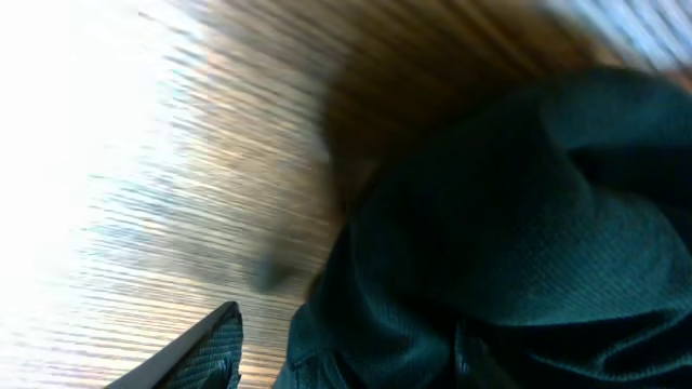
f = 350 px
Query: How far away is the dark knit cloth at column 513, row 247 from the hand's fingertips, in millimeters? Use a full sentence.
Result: The gap from the gripper tips to the dark knit cloth at column 513, row 247 is around 49 millimeters.
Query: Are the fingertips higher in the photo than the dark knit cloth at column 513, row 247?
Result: No.
